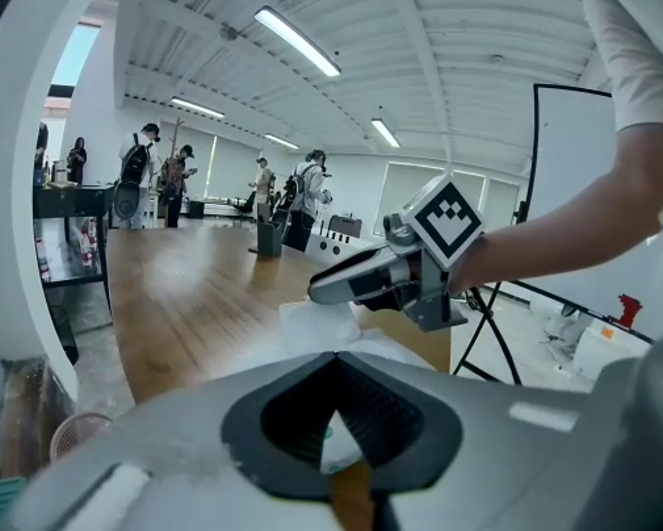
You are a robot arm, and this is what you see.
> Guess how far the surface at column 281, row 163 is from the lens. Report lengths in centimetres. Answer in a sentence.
Looking through the camera, the surface at column 281, row 163 is about 502.3 centimetres away.
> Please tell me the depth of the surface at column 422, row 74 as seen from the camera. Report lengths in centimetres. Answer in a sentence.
The camera is separated from the surface at column 422, row 74 by 169.0 centimetres.
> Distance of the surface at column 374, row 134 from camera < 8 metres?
yes
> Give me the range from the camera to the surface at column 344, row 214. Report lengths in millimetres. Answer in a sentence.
Relative to the camera, the surface at column 344, row 214 sits at a depth of 4892 millimetres.
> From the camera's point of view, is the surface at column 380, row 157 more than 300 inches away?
no
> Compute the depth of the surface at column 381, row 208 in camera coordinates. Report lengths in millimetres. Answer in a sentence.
The camera is separated from the surface at column 381, row 208 by 4521 millimetres.
